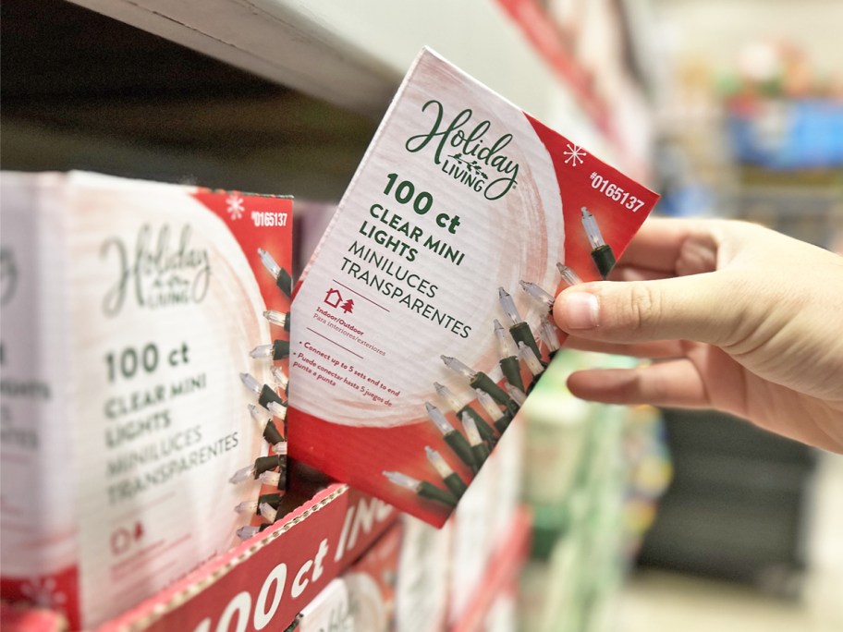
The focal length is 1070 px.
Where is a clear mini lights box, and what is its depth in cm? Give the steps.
Location: (444, 285)
Endpoints: (355, 485), (521, 112)
Size in the image = √((521 - 355)² + (485 - 112)²) = 408 px
Real size ≈ 14.2 cm
Distance from the camera = focal length · real size / size in the image = 1070 · 14.2 / 408 = 37.2 cm
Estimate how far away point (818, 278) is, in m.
0.411
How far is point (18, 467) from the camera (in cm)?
27.2
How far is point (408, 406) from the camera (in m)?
0.381
